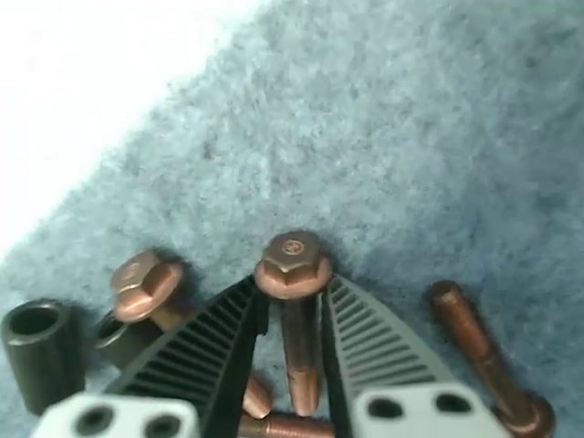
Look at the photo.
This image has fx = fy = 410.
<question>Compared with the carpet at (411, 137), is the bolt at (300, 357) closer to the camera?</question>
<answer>Nope.</answer>
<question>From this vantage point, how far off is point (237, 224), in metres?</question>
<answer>0.112 m.</answer>
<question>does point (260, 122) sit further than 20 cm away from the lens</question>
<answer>Nope.</answer>
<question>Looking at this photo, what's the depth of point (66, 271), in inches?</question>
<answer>4.8 in.</answer>
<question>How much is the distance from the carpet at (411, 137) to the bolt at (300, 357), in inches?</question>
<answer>2.8 in.</answer>
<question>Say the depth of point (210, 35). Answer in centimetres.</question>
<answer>9.1 cm.</answer>
